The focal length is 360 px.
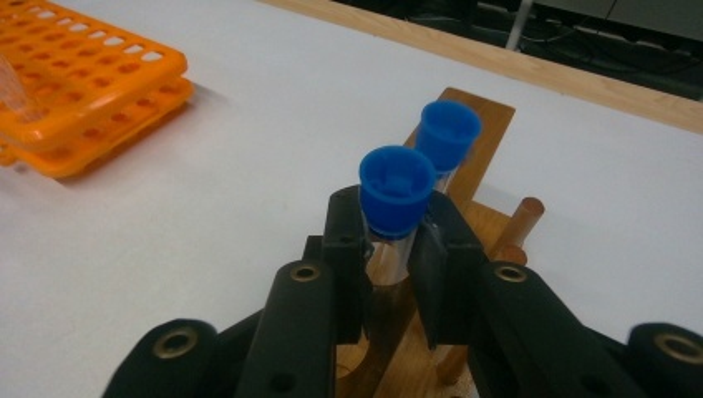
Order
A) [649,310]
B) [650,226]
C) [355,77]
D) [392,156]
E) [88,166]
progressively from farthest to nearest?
[355,77] > [88,166] > [650,226] > [649,310] > [392,156]

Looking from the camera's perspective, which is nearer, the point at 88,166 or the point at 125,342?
the point at 125,342

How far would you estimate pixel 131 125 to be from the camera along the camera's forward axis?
262mm

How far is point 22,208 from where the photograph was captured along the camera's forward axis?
234 mm

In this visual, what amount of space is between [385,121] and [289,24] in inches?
8.11

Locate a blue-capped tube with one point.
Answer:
(397, 199)

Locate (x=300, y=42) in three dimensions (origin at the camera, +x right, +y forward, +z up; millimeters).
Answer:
(-54, 387, 168)

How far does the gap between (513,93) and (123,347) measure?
346mm

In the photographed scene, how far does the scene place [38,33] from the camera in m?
0.291

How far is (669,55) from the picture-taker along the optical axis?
5.333 feet

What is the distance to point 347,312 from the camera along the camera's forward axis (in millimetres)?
79

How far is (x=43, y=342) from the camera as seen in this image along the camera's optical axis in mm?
179

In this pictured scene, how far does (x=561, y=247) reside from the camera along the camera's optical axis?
22.0 cm

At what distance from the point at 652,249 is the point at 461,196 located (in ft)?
0.582

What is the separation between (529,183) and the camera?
0.256m

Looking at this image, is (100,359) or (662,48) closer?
(100,359)

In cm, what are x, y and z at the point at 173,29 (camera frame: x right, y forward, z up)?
(-20.0, 40.4, 19.2)

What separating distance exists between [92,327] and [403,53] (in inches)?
13.47
